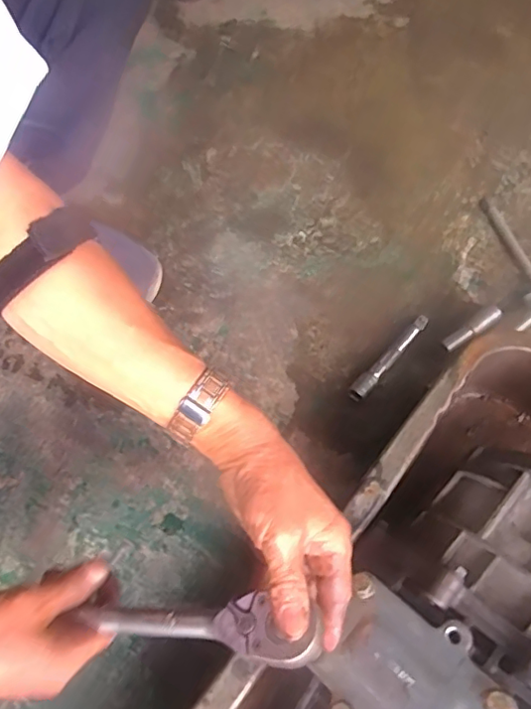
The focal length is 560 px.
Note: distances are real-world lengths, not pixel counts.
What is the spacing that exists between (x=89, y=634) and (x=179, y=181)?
51.0cm

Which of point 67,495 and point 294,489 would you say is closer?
point 294,489

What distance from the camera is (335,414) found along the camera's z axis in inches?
23.07

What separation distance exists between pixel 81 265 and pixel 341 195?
446 mm

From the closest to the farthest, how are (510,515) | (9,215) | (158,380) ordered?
(9,215)
(158,380)
(510,515)

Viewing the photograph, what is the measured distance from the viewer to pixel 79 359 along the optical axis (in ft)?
1.124

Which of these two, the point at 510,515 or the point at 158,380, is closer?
the point at 158,380

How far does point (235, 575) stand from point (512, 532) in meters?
0.252

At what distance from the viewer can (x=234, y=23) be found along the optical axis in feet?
2.587

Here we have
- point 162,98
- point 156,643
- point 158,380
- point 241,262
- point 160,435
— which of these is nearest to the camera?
point 158,380

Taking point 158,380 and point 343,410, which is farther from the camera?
point 343,410

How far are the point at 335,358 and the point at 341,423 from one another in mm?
74

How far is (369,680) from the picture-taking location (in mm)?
357

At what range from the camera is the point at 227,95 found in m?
0.744

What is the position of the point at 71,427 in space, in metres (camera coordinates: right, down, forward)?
(-0.202, 0.076, 0.578)

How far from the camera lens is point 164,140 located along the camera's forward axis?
70.3cm

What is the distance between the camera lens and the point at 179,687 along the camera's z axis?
489mm

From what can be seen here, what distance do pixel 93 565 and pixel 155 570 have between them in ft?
0.485

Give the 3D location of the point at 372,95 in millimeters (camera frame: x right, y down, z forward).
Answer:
(147, -354, 762)

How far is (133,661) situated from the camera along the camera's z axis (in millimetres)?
498

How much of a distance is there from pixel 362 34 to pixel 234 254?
41.5 cm

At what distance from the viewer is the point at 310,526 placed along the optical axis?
0.330 m

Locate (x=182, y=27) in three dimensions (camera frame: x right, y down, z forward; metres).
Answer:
(-0.117, -0.460, 0.783)
